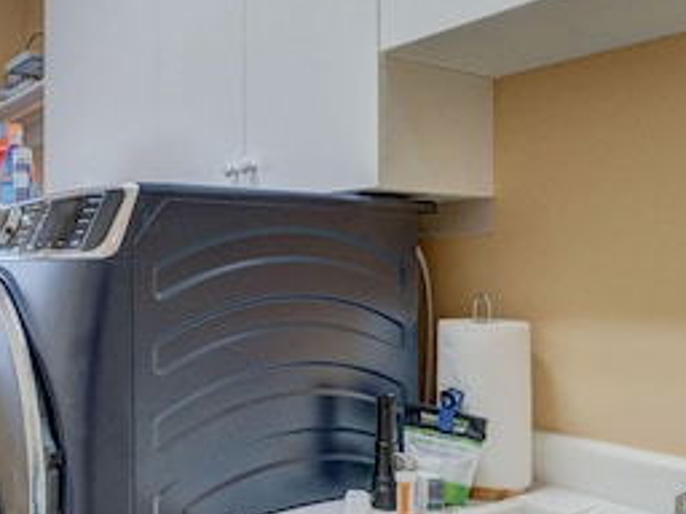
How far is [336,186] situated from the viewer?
139cm

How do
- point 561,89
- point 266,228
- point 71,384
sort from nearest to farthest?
point 71,384 < point 266,228 < point 561,89

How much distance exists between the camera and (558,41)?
1389mm

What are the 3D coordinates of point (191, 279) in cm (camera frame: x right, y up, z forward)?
(-24, -4, 113)

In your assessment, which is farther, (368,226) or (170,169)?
(170,169)

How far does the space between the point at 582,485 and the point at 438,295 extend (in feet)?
1.58

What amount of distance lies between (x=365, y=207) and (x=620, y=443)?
62 centimetres

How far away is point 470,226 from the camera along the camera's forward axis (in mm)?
1664

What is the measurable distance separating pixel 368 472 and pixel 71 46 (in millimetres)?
1592

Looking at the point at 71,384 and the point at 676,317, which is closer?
the point at 71,384

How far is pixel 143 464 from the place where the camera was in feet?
3.43

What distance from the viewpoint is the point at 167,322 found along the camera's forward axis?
1.09 m

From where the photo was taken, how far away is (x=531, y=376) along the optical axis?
5.06 feet

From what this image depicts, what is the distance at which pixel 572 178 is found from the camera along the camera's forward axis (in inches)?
59.9

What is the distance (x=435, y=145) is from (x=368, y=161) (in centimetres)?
20

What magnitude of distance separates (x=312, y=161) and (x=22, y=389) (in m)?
0.67

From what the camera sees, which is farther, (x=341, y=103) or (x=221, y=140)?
(x=221, y=140)

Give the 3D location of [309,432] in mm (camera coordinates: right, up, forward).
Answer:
(-68, -309, 1312)

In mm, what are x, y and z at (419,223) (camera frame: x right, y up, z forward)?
(148, 70, 1682)

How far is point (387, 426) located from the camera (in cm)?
130

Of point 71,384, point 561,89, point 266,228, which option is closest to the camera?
point 71,384

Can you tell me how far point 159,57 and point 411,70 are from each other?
2.40 ft

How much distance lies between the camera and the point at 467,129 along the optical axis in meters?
1.56
